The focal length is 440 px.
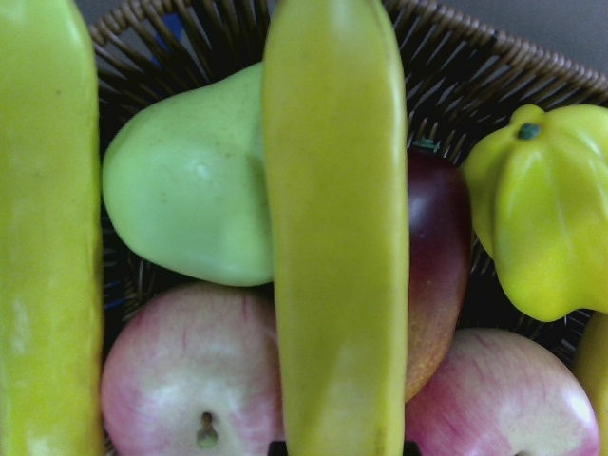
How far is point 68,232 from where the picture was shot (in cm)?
13.5

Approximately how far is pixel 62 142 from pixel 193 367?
3.19 inches

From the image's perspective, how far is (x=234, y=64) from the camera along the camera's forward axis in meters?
0.167

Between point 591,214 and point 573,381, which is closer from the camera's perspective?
point 591,214

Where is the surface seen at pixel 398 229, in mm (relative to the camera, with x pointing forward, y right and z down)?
(120, 26, 1)

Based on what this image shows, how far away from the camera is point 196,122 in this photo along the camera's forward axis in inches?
5.19

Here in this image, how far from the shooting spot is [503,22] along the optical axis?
192mm

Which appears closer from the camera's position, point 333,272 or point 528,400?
point 333,272

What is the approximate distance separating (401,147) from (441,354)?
0.315ft

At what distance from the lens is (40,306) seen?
0.140 metres

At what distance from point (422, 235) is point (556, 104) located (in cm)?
7.8

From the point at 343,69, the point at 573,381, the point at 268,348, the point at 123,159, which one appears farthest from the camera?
the point at 573,381

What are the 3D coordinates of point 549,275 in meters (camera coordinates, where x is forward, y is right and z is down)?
(0.163, 0.091, 0.018)

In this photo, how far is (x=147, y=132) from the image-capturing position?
132 mm

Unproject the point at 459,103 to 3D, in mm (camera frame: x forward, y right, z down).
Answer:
(182, 64, -51)

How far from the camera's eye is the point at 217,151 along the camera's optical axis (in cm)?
12.9

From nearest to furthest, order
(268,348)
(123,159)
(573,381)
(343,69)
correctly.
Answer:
(343,69) → (123,159) → (268,348) → (573,381)

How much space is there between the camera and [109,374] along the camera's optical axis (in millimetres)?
153

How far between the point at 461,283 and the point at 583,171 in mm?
55

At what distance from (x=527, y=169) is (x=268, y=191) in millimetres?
86

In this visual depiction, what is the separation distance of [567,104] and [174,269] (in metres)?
0.158

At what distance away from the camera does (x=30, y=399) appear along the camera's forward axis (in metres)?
0.146

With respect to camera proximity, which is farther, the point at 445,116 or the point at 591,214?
the point at 445,116
